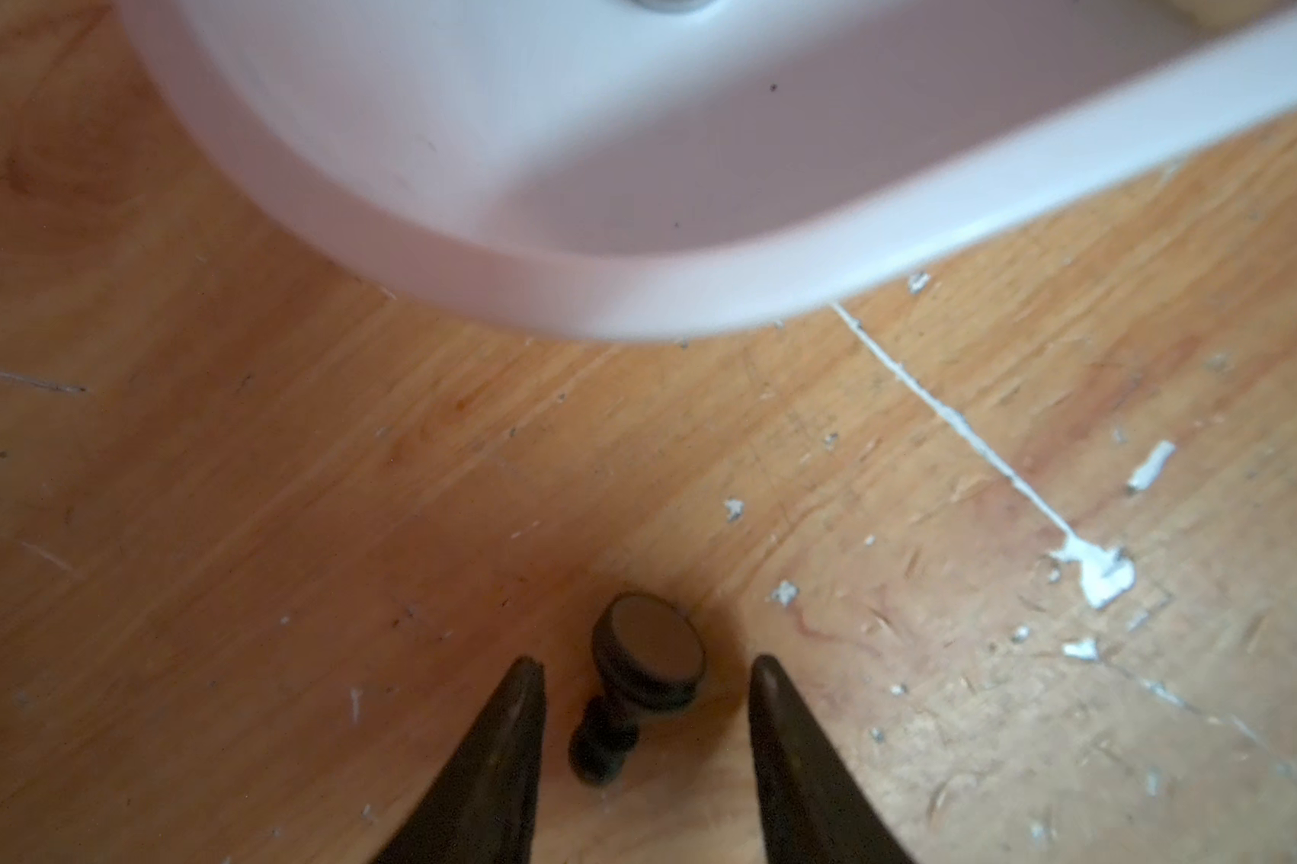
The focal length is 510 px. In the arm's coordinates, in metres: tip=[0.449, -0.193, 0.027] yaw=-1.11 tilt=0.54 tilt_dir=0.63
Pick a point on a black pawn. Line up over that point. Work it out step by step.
Black pawn: at (639, 686)
Where the gripper would land: (642, 682)
Offset right in the image ≈ 0.001 m
Offset up in the image ≈ 0.004 m
Image right, in the arm's axes = (cos(yaw), sin(yaw)) = (cos(-1.11), sin(-1.11)) = (0.445, -0.896)
Image up, in the arm's axes = (-sin(yaw), cos(yaw)) = (0.896, 0.445)
Move = offset right × image right + offset up × image up = 0.001 × (0.445, -0.896) + 0.004 × (0.896, 0.445) = (0.004, 0.001) m
Target = tip + move = (0.449, -0.193) + (0.004, 0.001) = (0.453, -0.192) m
Length of the move = √(0.004² + 0.001²) = 0.004 m
Lined up already (within 0.02 m)? 0.004 < 0.02, so yes
